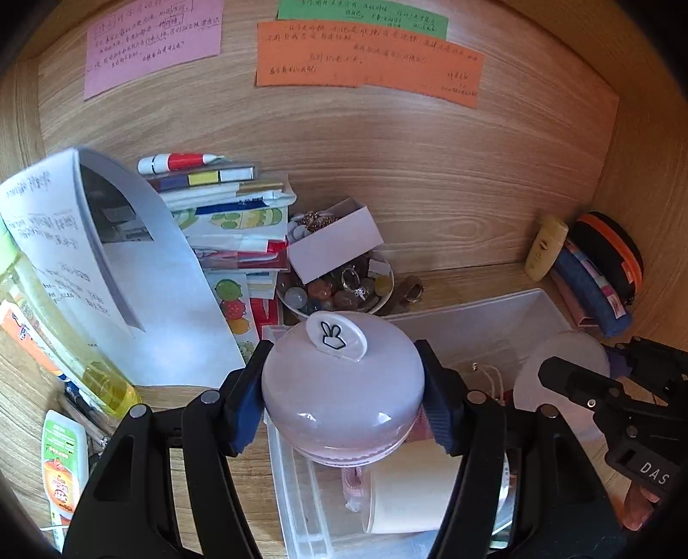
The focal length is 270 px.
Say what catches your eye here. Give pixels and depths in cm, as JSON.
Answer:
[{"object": "glossy lilac round case", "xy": [341, 387], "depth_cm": 7.3}, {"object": "curled printed sheet", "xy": [128, 275], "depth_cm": 10.9}, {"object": "pale cardboard box", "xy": [336, 245], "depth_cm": 19.9}, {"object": "white bowl", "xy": [386, 298], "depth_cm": 22.2}, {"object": "red-and-white pen", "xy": [180, 162], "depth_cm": 17.1}]

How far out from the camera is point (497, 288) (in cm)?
31.9

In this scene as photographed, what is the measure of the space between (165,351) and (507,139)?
391 millimetres

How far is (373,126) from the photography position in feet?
0.685

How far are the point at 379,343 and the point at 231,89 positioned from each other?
8.57 inches

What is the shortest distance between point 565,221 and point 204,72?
1.744ft

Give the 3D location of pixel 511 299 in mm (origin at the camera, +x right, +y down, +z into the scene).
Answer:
(149, 19, 202)

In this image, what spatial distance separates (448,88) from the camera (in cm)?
18.8

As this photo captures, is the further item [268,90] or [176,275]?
[268,90]

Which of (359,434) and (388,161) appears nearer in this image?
(359,434)

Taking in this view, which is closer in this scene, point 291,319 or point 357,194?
point 291,319

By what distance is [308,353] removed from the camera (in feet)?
0.274

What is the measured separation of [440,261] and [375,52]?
0.849 ft

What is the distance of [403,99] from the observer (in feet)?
0.635

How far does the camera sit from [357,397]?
7.0cm

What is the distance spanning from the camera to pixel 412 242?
0.995 ft

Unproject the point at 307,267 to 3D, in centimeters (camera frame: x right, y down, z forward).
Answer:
(-2.9, -0.9, 20.3)

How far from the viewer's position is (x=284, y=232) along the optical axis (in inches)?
5.62
